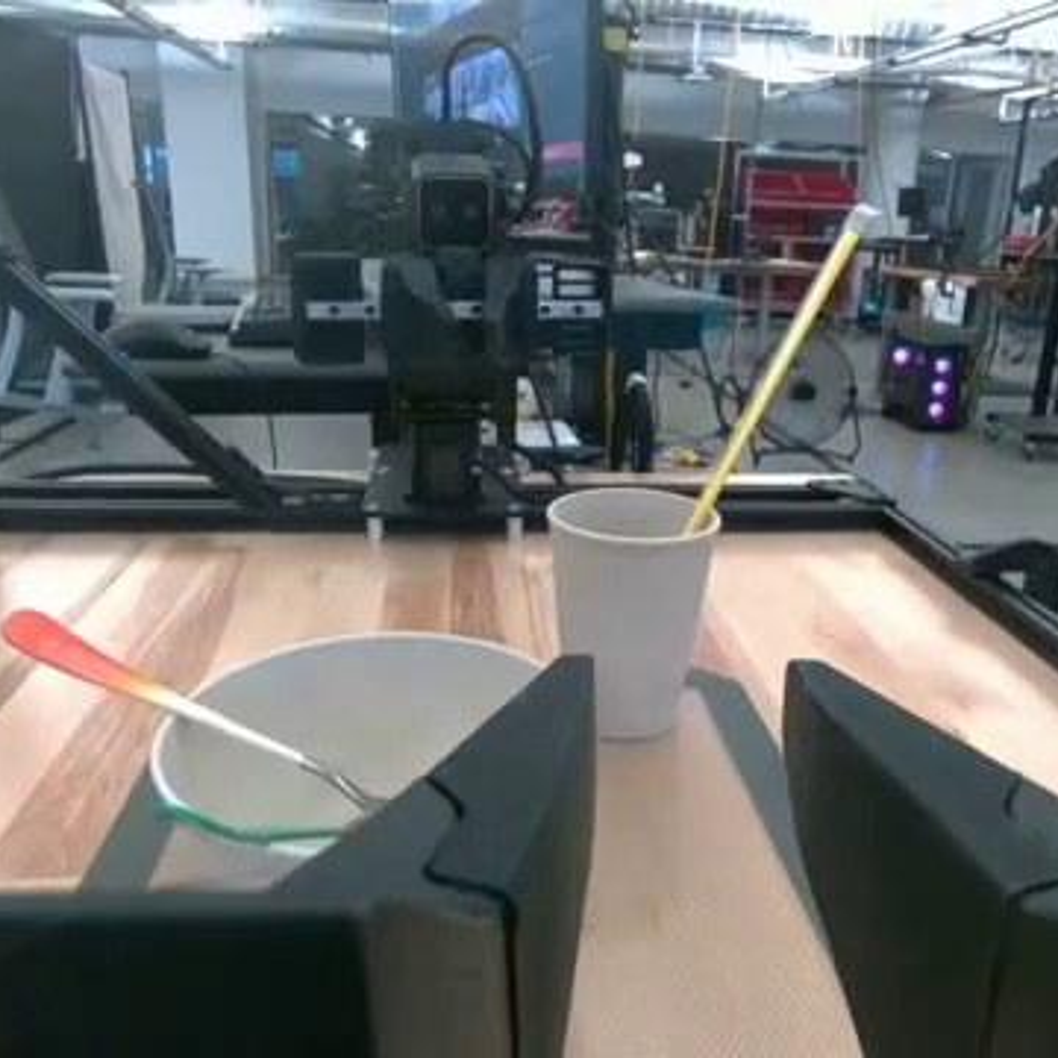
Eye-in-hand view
the white paper cup at column 630, row 559 width ... 67 millimeters
front-most of the white paper cup at column 630, row 559, the spoon ... The spoon
approx. length of the white paper cup at column 630, row 559 ... 126 millimeters
